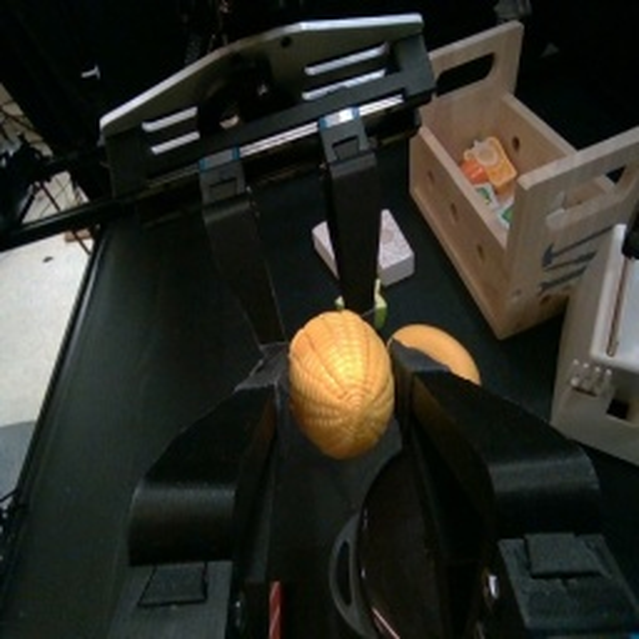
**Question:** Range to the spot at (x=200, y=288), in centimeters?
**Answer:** The spot at (x=200, y=288) sits about 52.9cm away.

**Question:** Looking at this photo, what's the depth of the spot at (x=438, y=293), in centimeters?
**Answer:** 44.4cm or so.

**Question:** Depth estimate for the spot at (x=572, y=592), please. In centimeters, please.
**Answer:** I'd estimate 6.6cm.

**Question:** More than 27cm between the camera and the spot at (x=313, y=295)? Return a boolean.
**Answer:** true

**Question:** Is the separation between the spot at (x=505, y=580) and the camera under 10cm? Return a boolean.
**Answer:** true

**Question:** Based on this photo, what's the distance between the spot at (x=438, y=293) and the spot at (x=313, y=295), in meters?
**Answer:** Roughly 0.145m.

